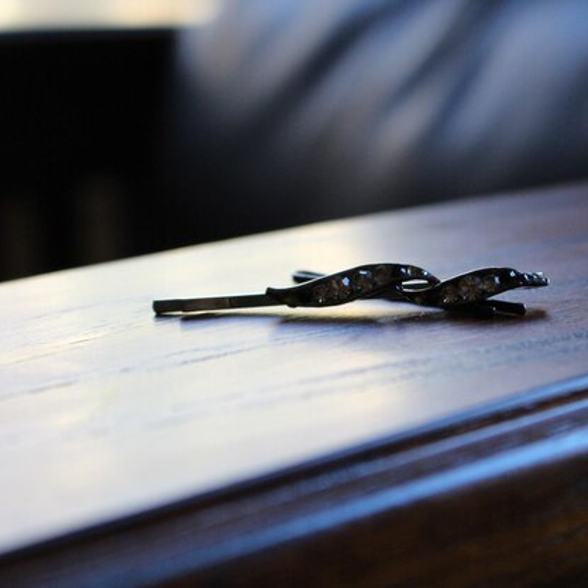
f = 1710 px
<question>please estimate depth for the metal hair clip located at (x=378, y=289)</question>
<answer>24.2 centimeters</answer>
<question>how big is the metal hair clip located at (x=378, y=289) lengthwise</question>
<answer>5.6 centimeters</answer>
